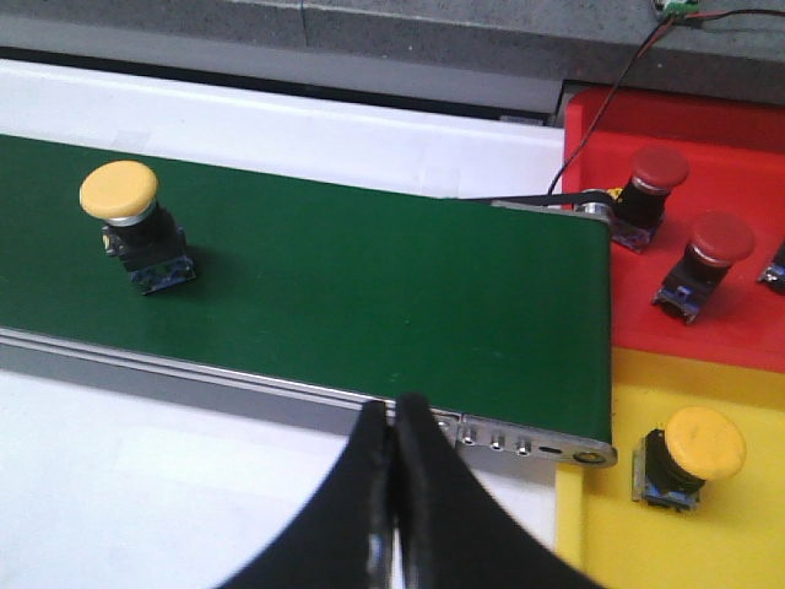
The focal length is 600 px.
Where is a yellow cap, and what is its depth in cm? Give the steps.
Position in the image: (704, 442)
Endpoints: (681, 467), (728, 420)
Apparent span = sqrt((728 - 681)**2 + (467 - 420)**2) = 66 px
Physical span ~ 3.5 cm
Depth = focal length * physical span / apparent span = 600 * 3.5 / 66 = 31.8 cm
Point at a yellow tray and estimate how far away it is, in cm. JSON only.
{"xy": [631, 545], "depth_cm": 33.9}
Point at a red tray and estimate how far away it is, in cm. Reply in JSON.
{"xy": [731, 141], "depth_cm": 51.3}
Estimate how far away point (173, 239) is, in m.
0.34
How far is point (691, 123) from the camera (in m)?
0.51
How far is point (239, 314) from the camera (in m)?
0.35
